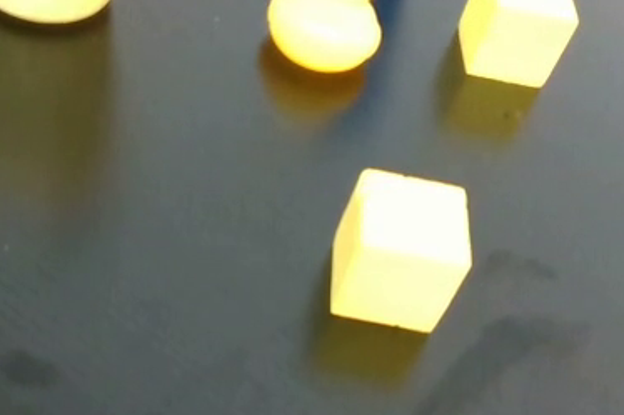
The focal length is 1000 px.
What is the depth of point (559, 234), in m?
0.379
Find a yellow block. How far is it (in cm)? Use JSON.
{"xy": [401, 247], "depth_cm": 30.6}
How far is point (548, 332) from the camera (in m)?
0.341
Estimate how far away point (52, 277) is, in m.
0.308
